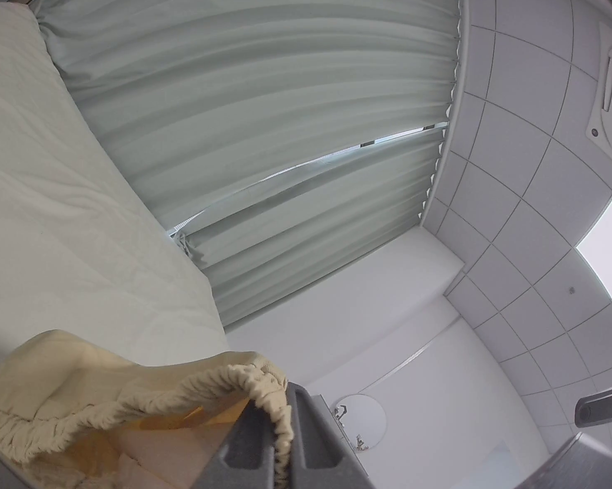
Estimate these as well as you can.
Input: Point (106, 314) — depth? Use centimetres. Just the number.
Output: 35
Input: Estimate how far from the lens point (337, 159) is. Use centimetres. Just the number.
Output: 148
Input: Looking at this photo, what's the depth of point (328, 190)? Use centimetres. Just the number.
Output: 157
